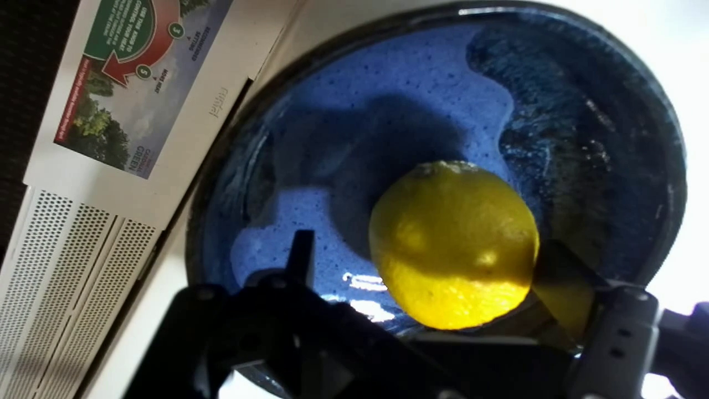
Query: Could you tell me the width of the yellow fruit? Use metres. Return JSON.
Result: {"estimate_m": 0.063}
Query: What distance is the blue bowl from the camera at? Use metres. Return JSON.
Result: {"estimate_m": 0.154}
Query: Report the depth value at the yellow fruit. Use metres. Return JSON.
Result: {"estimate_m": 0.148}
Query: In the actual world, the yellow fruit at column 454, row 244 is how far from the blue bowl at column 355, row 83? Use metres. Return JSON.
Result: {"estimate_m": 0.071}
